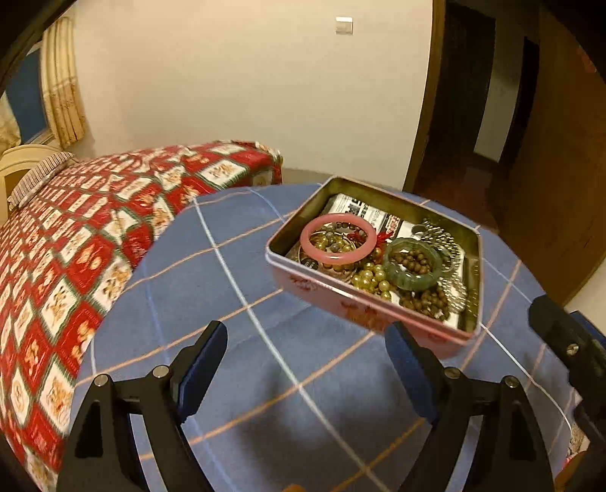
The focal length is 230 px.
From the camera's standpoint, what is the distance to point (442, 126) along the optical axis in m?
2.069

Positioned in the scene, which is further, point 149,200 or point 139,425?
point 149,200

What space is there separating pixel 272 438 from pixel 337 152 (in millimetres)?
1403

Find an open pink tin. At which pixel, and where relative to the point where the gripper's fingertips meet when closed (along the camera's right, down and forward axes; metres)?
(364,303), offset (0.046, -0.002, 0.044)

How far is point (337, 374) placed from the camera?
17.1cm

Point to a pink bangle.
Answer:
(338, 238)

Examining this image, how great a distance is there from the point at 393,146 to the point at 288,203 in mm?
1136

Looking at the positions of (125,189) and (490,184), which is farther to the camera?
(490,184)

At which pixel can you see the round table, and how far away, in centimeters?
(227, 303), 21.4 centimeters

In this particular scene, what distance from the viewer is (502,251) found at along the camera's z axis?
0.828 feet

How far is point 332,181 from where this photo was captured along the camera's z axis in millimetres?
276

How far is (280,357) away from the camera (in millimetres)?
182

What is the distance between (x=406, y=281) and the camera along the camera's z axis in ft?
0.644

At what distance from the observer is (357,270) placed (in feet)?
0.740

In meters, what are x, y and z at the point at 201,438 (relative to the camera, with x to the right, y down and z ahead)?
(-0.081, 0.138, 0.128)

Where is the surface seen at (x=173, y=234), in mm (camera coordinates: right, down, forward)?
(-170, -34, 265)

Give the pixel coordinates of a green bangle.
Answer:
[413, 267]

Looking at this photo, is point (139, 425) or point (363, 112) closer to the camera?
point (139, 425)

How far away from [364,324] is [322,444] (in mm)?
109

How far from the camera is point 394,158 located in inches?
47.28

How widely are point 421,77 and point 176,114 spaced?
1618 millimetres
